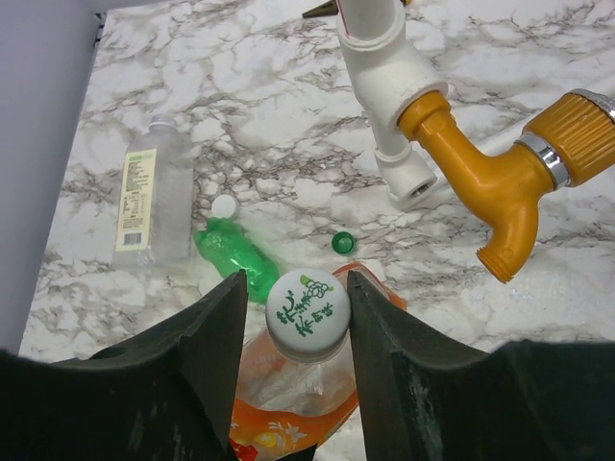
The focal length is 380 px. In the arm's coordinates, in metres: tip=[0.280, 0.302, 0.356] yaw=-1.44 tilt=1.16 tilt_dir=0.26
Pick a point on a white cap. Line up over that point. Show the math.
White cap: at (308, 302)
Spot straight below the gripper: (295, 282)
Gap right in the picture ≈ 0.011 m
Gap up in the picture ≈ -0.009 m
Picture right, in the arm's axes = (cos(yaw), sin(yaw)) = (cos(-1.44), sin(-1.44)) = (0.130, -0.991)
Picture up, in the arm's axes = (-sin(yaw), cos(yaw)) = (0.991, 0.130)
Move = gap right × picture right + gap up × picture up = 0.011 × (0.130, -0.991) + (-0.009) × (0.991, 0.130) = (-0.007, -0.012) m
Target = tip + move = (0.280, 0.302) + (-0.007, -0.012) = (0.273, 0.290) m
Distance to move = √((-0.007)² + (-0.012)²) = 0.014 m
Already lined up (within 0.02 m)? 0.014 < 0.02, so yes
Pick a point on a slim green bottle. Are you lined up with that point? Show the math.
Slim green bottle: at (223, 244)
Spot straight below the gripper: (295, 282)
Gap right in the picture ≈ -0.188 m
Gap up in the picture ≈ 0.094 m
Picture right, in the arm's axes = (cos(yaw), sin(yaw)) = (cos(-1.44), sin(-1.44)) = (0.130, -0.991)
Picture up, in the arm's axes = (-sin(yaw), cos(yaw)) = (0.991, 0.130)
Move = gap right × picture right + gap up × picture up = -0.188 × (0.130, -0.991) + 0.094 × (0.991, 0.130) = (0.069, 0.199) m
Target = tip + move = (0.280, 0.302) + (0.069, 0.199) = (0.349, 0.501) m
Distance to move = √(0.069² + 0.199²) = 0.211 m
Lined up (within 0.02 m)? 0.211 ≥ 0.02, so no
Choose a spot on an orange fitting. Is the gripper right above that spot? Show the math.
Orange fitting: at (503, 187)
Spot straight below the gripper: (295, 282)
Gap right in the picture ≈ 0.088 m
Gap up in the picture ≈ 0.045 m
Picture right, in the arm's axes = (cos(yaw), sin(yaw)) = (cos(-1.44), sin(-1.44)) = (0.130, -0.991)
Picture up, in the arm's axes = (-sin(yaw), cos(yaw)) = (0.991, 0.130)
Move = gap right × picture right + gap up × picture up = 0.088 × (0.130, -0.991) + 0.045 × (0.991, 0.130) = (0.056, -0.081) m
Target = tip + move = (0.280, 0.302) + (0.056, -0.081) = (0.336, 0.221) m
Distance to move = √(0.056² + (-0.081)²) = 0.098 m
Lined up (within 0.02 m)? 0.098 ≥ 0.02, so no
